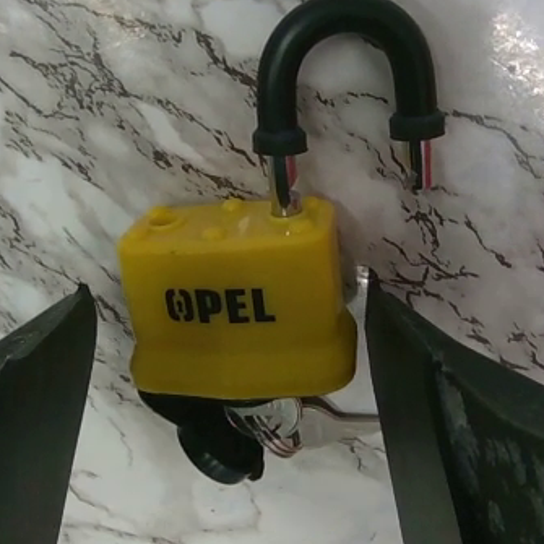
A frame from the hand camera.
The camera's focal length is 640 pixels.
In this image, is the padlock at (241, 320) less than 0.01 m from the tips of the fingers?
No.

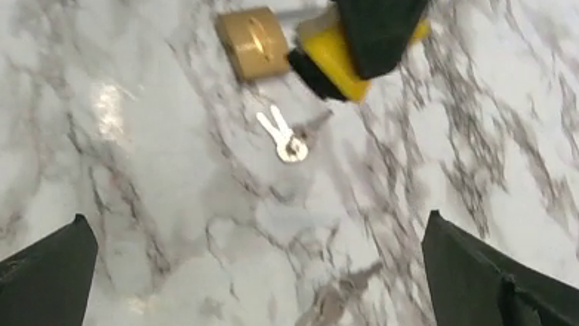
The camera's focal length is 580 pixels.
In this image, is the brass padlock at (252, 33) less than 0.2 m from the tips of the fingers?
No.

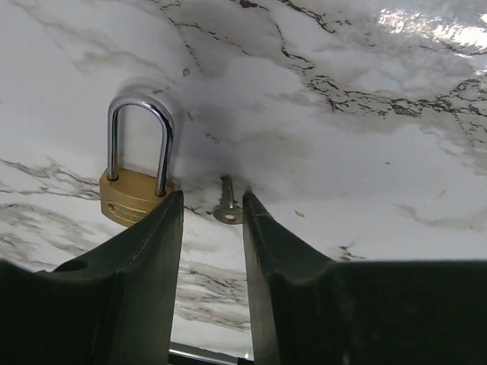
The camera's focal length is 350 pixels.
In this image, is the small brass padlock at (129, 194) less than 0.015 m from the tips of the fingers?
No.

